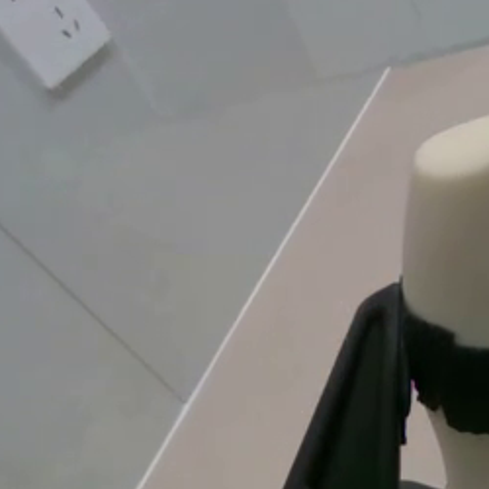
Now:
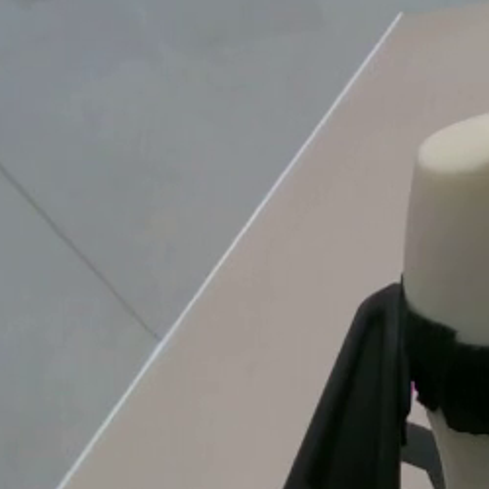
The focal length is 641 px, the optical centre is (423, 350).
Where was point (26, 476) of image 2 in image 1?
out of view
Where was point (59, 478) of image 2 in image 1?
out of view
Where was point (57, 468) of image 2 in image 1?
out of view
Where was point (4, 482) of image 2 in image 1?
out of view
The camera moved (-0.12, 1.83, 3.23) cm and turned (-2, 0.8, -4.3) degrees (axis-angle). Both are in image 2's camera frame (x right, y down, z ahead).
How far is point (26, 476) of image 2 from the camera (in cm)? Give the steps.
Match in image 1: out of view, so can't triangulate
Depth by eye: about 49.6 cm
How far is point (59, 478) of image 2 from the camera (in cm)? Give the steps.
Match in image 1: out of view, so can't triangulate
Depth by eye: about 52.4 cm
